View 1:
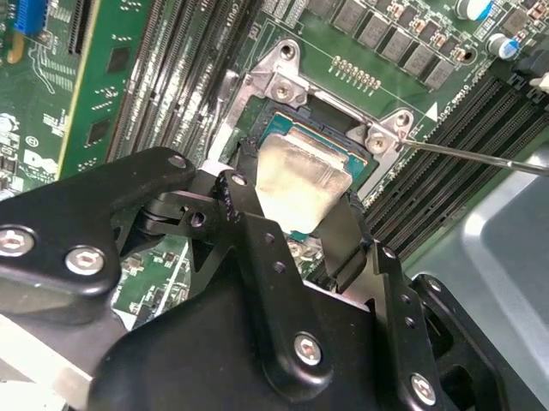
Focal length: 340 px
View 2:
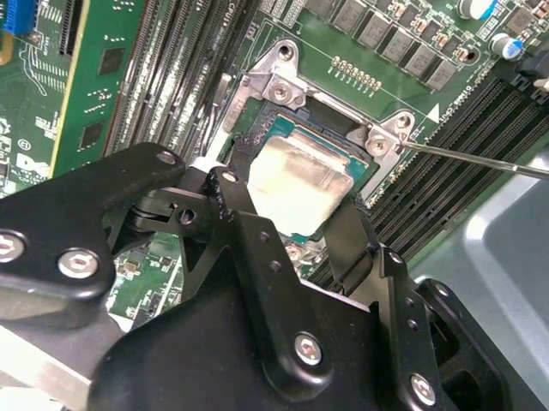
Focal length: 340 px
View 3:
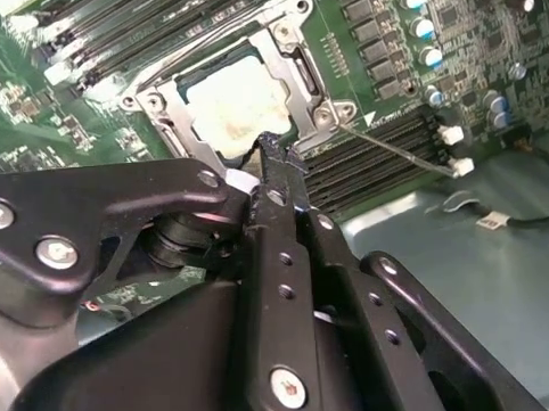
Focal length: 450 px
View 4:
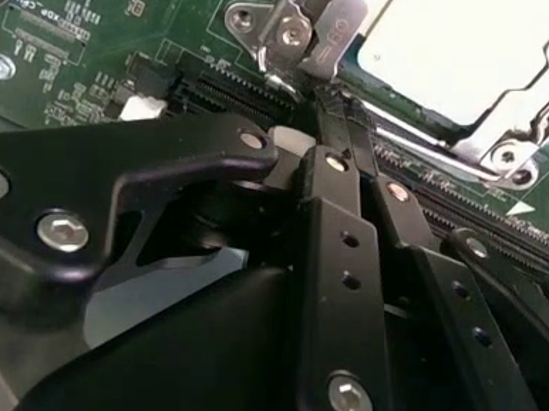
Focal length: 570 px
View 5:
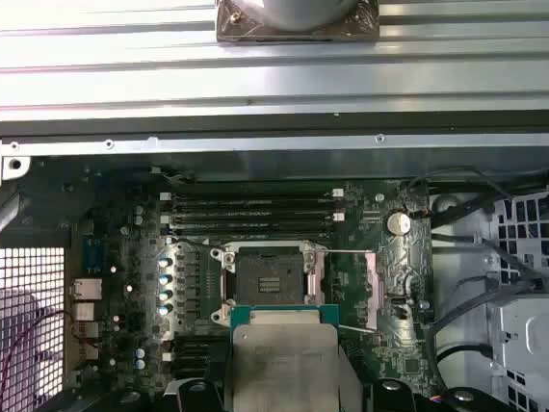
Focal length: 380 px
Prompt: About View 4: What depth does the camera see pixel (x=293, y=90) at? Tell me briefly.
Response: The z-distance from the camera to pixel (x=293, y=90) is 15.0 centimeters.

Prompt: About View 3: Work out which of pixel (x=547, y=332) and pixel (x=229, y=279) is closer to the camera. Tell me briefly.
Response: Between pixel (x=547, y=332) and pixel (x=229, y=279), the lens is nearest to pixel (x=229, y=279).

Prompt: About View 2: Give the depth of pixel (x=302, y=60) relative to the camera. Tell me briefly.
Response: Pixel (x=302, y=60) lies at roughly 12.7 centimeters from the camera.

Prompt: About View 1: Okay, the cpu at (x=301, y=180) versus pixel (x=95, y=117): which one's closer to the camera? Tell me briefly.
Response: Out of the cpu at (x=301, y=180) and pixel (x=95, y=117), closest to the camera is pixel (x=95, y=117).

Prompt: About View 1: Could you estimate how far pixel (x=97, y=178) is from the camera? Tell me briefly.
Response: The z-distance from the camera to pixel (x=97, y=178) is 8.1 centimeters.

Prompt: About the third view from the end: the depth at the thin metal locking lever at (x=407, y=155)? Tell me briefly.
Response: The distance between the lens and the thin metal locking lever at (x=407, y=155) is 24.4 centimeters.

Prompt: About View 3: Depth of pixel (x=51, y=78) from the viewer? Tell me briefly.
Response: From where the picture was taken, pixel (x=51, y=78) is about 19.0 centimeters away.

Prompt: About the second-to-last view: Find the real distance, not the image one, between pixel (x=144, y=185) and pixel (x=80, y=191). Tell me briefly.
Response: As the crow flies, pixel (x=144, y=185) to pixel (x=80, y=191) is 1.2 centimeters.

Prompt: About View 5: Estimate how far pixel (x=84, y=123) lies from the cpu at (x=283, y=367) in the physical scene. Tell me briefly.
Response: Going straight from the cpu at (x=283, y=367) to pixel (x=84, y=123) covers 15.3 centimeters.

